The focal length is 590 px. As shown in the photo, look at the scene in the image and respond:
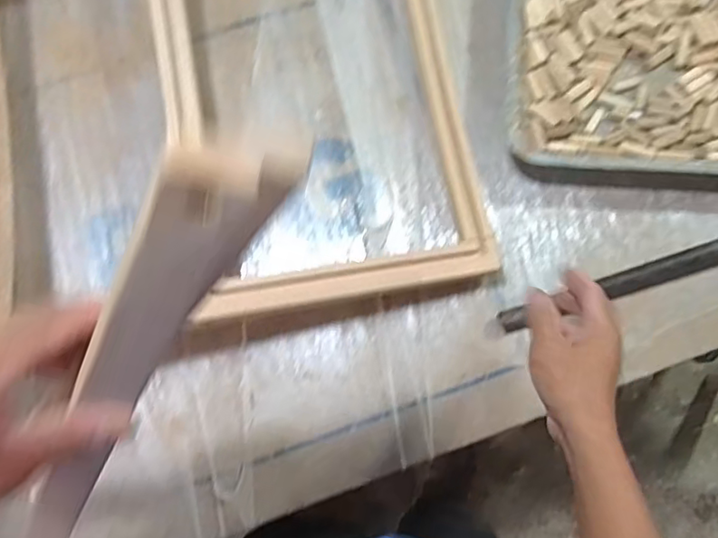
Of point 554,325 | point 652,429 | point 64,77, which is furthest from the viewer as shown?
point 652,429

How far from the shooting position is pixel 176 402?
646 millimetres

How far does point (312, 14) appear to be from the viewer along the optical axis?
72.2 cm

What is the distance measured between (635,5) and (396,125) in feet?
1.028

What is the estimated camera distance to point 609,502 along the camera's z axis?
15.63 inches

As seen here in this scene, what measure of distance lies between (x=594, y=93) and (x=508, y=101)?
111mm

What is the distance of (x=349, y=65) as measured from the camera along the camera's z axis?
27.69 inches

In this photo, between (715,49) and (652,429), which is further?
(652,429)

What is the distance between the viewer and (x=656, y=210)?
2.083 feet

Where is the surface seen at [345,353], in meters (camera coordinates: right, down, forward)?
(-0.013, 0.090, 0.639)

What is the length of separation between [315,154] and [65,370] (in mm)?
418

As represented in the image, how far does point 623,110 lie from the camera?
0.649m

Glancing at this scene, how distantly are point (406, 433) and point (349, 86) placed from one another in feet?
1.304

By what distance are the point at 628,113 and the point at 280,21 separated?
42.0 centimetres

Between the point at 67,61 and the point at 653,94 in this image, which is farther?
the point at 67,61

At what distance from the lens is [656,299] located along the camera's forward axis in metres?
0.609

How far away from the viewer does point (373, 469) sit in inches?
24.21

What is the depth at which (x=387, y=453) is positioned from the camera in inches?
24.20

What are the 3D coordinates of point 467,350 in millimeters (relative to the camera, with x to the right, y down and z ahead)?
(118, 88, 631)

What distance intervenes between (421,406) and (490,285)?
150 millimetres

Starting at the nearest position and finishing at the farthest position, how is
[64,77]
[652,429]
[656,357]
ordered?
[656,357] < [64,77] < [652,429]

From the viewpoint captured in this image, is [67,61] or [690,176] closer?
[690,176]

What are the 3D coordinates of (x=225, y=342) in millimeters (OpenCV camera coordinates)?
(-139, 79, 653)
